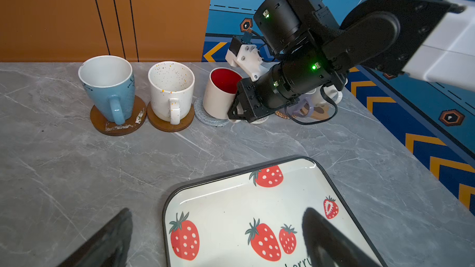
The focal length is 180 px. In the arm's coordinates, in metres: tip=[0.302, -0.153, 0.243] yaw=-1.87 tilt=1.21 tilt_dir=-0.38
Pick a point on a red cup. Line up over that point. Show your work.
Red cup: at (219, 95)
Going straight down, the gripper lands at: (181, 264)
Error right in the picture ≈ 0.035 m
Error up in the picture ≈ 0.249 m
Picture right, in the arm's axes = (cos(yaw), sin(yaw)) = (cos(-1.87), sin(-1.87)) = (-0.295, -0.956)
Picture up, in the arm's axes = (-sin(yaw), cos(yaw)) = (0.956, -0.295)
Move = error right · picture right + error up · picture up = 0.035 · (-0.295, -0.956) + 0.249 · (0.956, -0.295) = (0.228, -0.107) m
New position = tip + move = (0.302, -0.153) + (0.228, -0.107) = (0.530, -0.260) m
Length of the move = √(0.228² + (-0.107)²) = 0.252 m
Already lined up (within 0.02 m)? 0.252 ≥ 0.02, so no
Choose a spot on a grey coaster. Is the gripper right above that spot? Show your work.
Grey coaster: at (200, 114)
Going straight down, the gripper lands at: (181, 264)
Error right in the picture ≈ 0.009 m
Error up in the picture ≈ 0.277 m
Picture right, in the arm's axes = (cos(yaw), sin(yaw)) = (cos(-1.87), sin(-1.87)) = (-0.295, -0.956)
Picture up, in the arm's axes = (-sin(yaw), cos(yaw)) = (0.956, -0.295)
Move = error right · picture right + error up · picture up = 0.009 · (-0.295, -0.956) + 0.277 · (0.956, -0.295) = (0.262, -0.090) m
New position = tip + move = (0.302, -0.153) + (0.262, -0.090) = (0.564, -0.243) m
Length of the move = √(0.262² + (-0.090)²) = 0.277 m
Lined up (within 0.02 m)? 0.277 ≥ 0.02, so no
